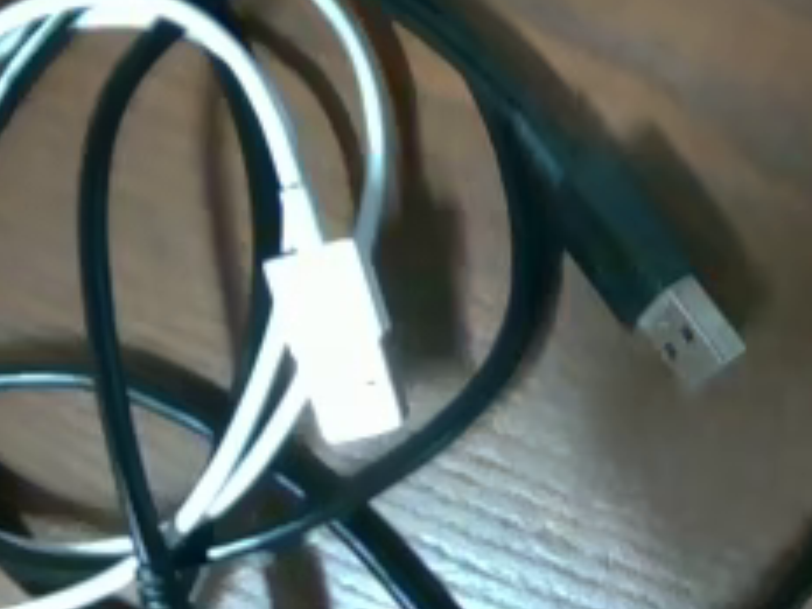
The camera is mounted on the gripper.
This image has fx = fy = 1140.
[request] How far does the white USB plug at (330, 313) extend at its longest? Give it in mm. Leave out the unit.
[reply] 28
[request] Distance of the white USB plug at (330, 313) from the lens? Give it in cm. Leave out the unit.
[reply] 15.7
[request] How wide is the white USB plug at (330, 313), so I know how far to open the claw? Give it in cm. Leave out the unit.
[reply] 1.3
